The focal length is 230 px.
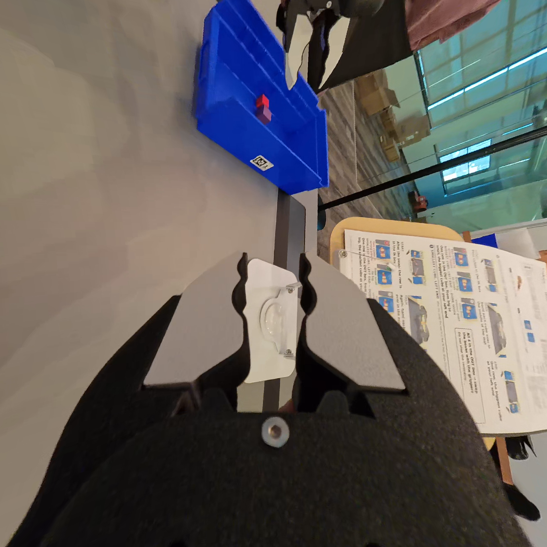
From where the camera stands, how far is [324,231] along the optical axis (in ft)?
7.57

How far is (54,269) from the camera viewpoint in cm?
23.1

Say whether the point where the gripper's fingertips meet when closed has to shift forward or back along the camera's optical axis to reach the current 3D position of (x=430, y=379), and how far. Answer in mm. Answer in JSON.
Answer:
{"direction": "back", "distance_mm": 79}

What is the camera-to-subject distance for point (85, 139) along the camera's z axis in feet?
0.87

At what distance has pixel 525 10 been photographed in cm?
359.8

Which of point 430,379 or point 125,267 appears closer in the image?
point 430,379

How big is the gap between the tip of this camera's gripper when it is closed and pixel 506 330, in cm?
44.3

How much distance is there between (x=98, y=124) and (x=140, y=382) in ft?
1.14

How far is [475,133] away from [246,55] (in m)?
6.66

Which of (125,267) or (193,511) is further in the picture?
(125,267)

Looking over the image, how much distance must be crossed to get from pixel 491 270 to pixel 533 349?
146mm

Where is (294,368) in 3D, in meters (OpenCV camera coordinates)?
(0.047, 0.209, 0.504)

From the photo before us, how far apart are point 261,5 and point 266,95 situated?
320 millimetres

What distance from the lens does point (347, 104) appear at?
11.145ft

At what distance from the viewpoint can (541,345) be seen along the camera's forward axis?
0.39 metres

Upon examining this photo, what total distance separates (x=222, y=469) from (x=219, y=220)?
1.279 ft

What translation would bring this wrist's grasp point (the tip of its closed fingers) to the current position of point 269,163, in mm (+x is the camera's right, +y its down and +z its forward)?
(-8, -208, 314)

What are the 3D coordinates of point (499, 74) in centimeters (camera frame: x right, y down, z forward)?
(420.1, -369.7, 427.0)

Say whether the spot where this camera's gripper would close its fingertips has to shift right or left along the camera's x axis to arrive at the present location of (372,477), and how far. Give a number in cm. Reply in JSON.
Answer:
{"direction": "right", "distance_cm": 1.8}

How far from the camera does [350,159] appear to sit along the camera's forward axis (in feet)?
10.43

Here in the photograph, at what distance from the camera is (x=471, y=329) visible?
0.35m

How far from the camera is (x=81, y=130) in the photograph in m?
0.26

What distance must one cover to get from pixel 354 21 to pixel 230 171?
0.27 m

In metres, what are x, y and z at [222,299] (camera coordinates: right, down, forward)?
(-0.020, 0.010, 0.090)

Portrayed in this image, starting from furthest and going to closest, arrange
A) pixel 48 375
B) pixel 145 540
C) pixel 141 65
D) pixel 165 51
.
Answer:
pixel 165 51, pixel 141 65, pixel 48 375, pixel 145 540

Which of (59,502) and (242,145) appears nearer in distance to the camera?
(59,502)

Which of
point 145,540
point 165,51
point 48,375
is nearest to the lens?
point 145,540
